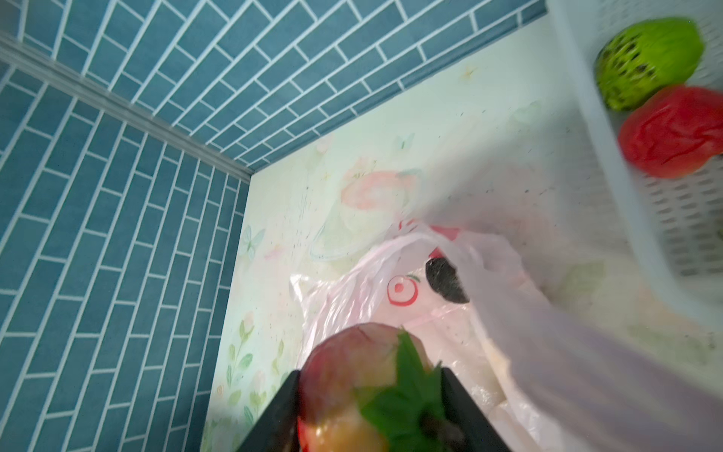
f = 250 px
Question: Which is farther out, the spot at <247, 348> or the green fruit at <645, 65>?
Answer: spot at <247, 348>

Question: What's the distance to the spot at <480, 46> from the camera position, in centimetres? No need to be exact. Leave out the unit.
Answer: 46

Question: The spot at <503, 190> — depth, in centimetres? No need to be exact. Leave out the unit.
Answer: 35

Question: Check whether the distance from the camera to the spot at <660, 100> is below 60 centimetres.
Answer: Yep.

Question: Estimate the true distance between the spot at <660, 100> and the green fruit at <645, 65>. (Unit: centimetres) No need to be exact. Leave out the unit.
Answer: 4

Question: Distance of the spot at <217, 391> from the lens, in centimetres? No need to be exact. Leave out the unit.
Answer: 60

